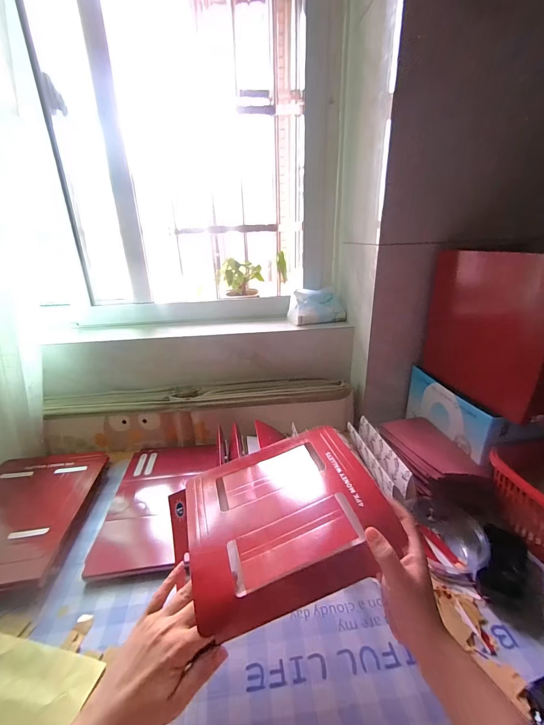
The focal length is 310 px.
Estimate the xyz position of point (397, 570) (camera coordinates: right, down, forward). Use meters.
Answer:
(0.120, 0.200, 0.300)

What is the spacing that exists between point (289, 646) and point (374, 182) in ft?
2.419

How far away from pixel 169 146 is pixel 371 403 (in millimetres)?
957

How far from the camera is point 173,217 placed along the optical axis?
40.52 inches

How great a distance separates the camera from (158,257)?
1.048 metres

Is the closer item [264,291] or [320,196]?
[320,196]

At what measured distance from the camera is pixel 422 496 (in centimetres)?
50.3

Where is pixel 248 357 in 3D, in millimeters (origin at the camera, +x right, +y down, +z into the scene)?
(-74, -17, 994)

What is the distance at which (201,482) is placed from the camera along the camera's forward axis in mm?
433

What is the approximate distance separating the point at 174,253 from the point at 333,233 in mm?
557

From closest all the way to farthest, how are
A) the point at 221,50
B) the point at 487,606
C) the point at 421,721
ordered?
1. the point at 421,721
2. the point at 487,606
3. the point at 221,50

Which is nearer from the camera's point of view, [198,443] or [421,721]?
[421,721]

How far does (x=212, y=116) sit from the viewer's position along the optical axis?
946 millimetres

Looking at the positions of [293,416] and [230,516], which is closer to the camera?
[230,516]

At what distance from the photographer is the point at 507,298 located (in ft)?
1.944

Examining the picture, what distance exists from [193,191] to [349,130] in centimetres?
53.2

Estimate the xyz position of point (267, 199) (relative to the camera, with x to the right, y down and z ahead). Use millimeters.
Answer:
(-14, -547, 1047)

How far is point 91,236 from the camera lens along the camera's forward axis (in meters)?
0.804

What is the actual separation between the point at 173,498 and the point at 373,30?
842mm

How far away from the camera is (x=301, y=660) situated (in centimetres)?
34.6

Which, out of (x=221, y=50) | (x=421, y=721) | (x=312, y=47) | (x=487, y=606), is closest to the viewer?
(x=421, y=721)

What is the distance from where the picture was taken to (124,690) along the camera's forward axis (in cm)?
26.5
